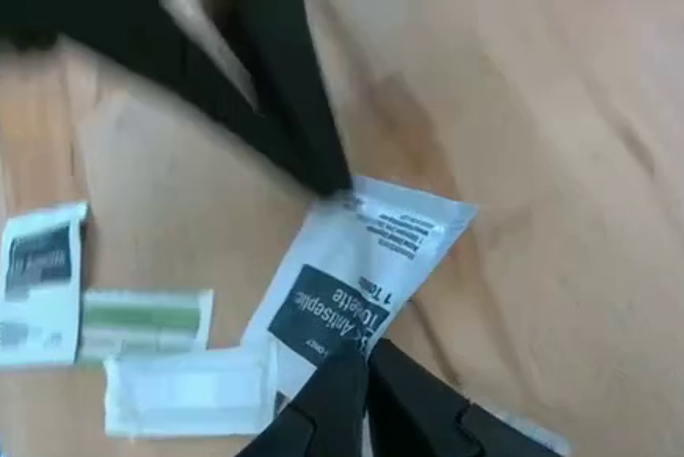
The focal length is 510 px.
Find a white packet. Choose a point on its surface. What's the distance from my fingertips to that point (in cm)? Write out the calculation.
Where the fingertips would meet: pixel (375, 366), depth ≈ 10.9 cm
White packet: pixel (33, 319), depth ≈ 17.2 cm
Forward = object depth - fingertip depth = 17.2 - 10.9 = 6.3 cm
Right of the fingertips ≈ -11.0 cm
Down from the fingertips ≈ -0.5 cm
Straight-line distance = √(forward² + right² + down²) = √(6.3² + (-11.0)² + (-0.5)²) = 12.7 cm
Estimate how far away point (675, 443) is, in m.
0.088
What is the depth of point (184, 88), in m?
0.095
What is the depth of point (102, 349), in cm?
15.5
